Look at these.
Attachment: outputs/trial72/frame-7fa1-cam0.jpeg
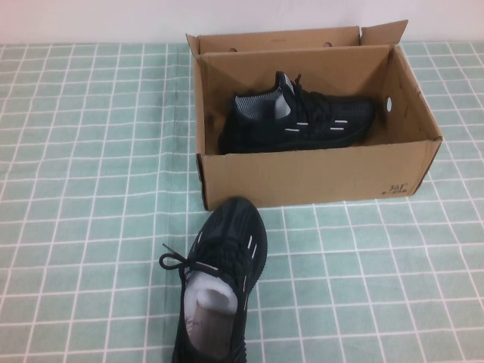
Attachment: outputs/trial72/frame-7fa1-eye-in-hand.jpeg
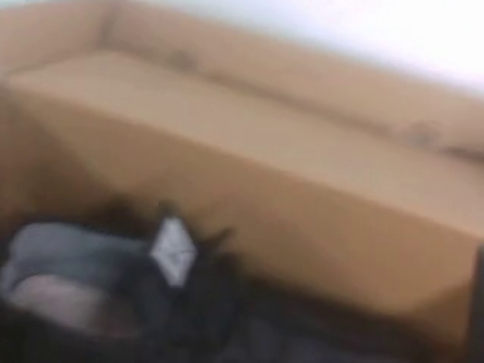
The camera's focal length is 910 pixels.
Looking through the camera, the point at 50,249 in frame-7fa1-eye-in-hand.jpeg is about 24.4 inches away.
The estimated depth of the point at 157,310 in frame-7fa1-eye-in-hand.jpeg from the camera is 23.3 inches.
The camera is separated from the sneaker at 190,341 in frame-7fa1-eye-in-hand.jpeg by 23.2 inches.
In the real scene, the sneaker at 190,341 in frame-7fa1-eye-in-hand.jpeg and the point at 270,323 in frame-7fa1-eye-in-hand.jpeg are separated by 2.4 inches, point to point.
